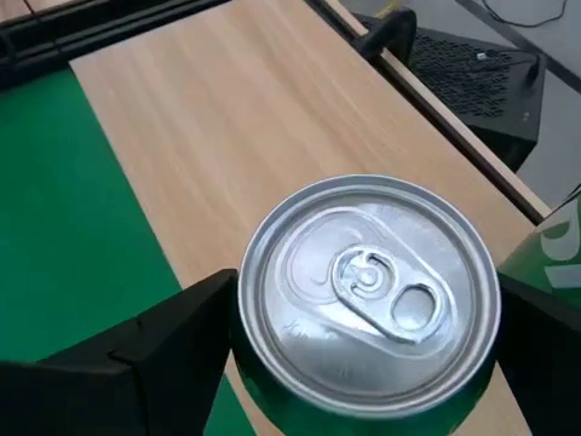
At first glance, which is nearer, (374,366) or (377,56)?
(374,366)

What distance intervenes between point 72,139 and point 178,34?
128mm

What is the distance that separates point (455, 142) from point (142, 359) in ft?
0.917

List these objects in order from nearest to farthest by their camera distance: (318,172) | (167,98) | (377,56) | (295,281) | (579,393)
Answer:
(579,393) < (295,281) < (318,172) < (167,98) < (377,56)

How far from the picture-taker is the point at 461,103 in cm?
70.7

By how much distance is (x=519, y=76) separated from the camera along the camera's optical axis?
72.7 cm

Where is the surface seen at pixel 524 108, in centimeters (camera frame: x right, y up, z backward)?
(43.8, 20.5, -68.9)

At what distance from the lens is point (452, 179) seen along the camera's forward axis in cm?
24.7

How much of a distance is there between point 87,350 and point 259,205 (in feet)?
0.626

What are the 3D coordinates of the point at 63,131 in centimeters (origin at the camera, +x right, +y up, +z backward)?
(-19.6, 7.5, -35.5)

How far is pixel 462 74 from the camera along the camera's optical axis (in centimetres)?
74.3

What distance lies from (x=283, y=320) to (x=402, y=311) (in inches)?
1.01

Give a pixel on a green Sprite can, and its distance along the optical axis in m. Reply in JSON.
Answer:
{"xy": [369, 291], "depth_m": 0.084}

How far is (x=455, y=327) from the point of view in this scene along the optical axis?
0.081 m

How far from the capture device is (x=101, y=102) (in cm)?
30.6

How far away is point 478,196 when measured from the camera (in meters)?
0.239

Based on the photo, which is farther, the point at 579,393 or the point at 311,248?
the point at 311,248

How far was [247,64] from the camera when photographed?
31.7 cm
